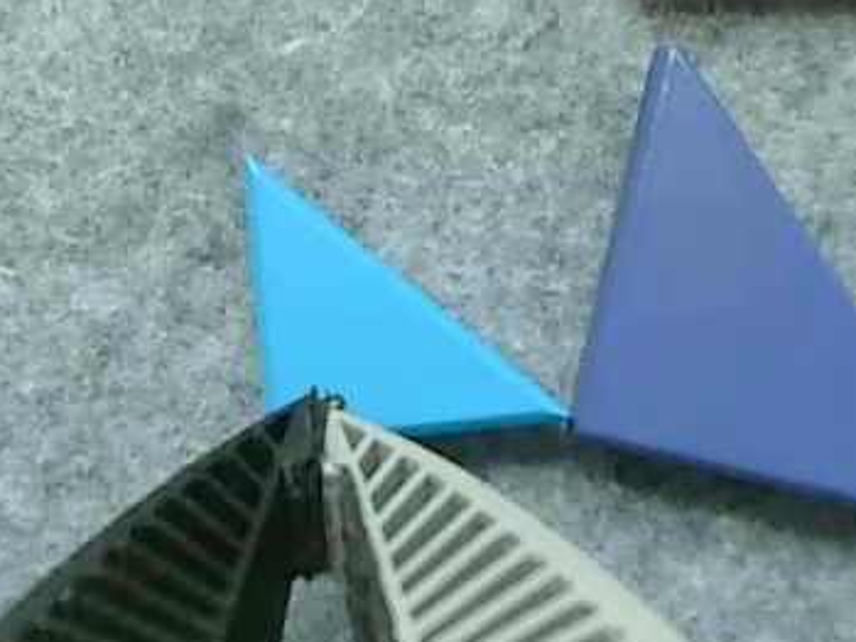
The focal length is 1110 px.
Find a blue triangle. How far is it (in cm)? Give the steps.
Position in the image: (734, 358)
Edge pixels: (608, 440), (841, 285)
Size in the image = √((841 − 608)² + (440 − 285)²) = 280 px
Actual size ≈ 3.1 cm
Distance from the camera = focal length × actual size ÷ size in the image = 1110 × 3.1 ÷ 280 = 12.3 cm
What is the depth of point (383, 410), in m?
0.126
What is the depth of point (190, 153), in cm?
13.8
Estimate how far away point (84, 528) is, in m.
0.136
